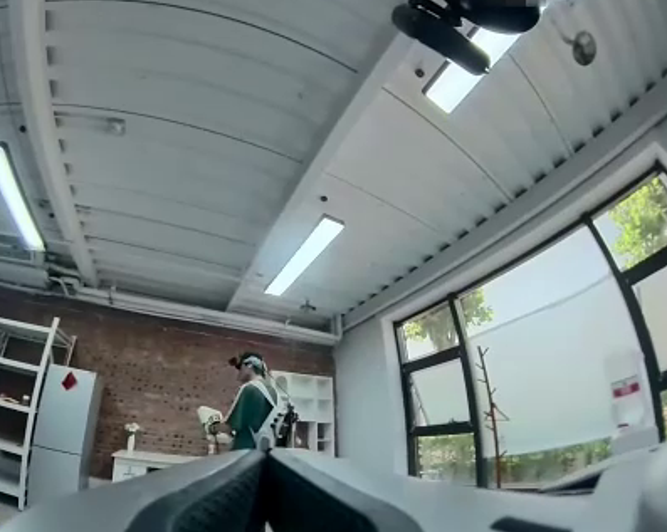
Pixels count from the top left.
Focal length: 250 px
From the lens, the point at column 69, row 393 is about 1.4m away.
The point at column 493, row 383 is at a depth of 2.5m.
Measured from the camera, the point at column 118, row 427 is 1.9m away.
Between the point at column 236, row 346 and the point at column 308, row 222, the object deeper in the scene is the point at column 236, row 346.
The distance from the camera to the point at column 422, row 462 is 2.7m.
